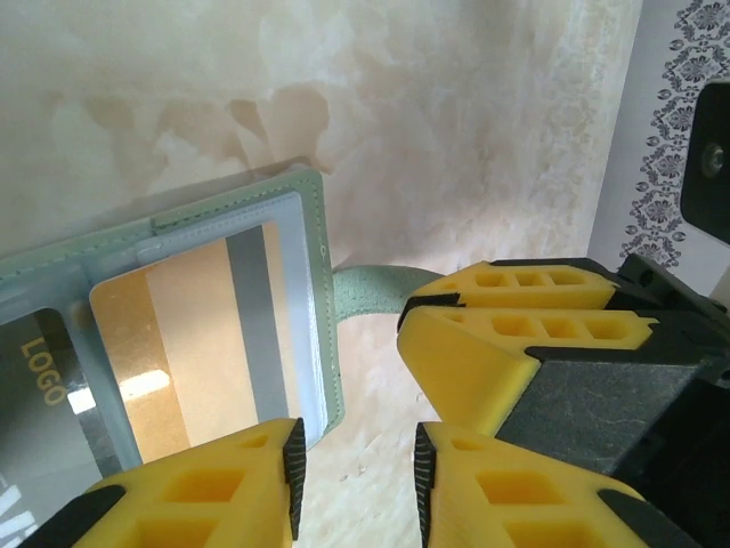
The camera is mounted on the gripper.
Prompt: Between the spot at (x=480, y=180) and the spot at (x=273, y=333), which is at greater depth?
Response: I'd go with the spot at (x=480, y=180).

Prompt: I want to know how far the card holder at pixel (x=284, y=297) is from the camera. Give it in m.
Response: 0.147m.

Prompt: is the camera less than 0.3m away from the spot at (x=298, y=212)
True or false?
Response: True

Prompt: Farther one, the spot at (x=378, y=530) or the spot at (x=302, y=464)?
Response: The spot at (x=378, y=530) is the more distant one.

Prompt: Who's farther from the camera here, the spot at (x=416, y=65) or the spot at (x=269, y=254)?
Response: The spot at (x=416, y=65) sits farther back.

